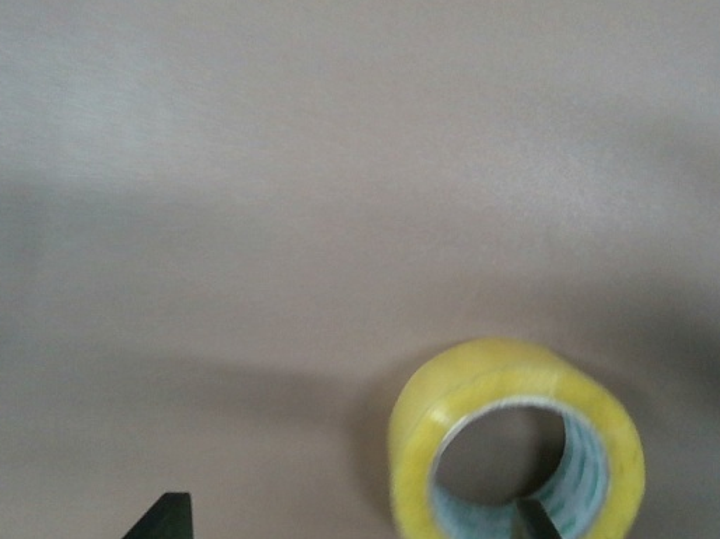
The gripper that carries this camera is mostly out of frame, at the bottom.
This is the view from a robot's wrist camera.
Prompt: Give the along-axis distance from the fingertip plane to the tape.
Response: 6.7cm more.

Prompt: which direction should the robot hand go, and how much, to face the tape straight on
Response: Adjust 4.0cm to the right and 3.6cm down.

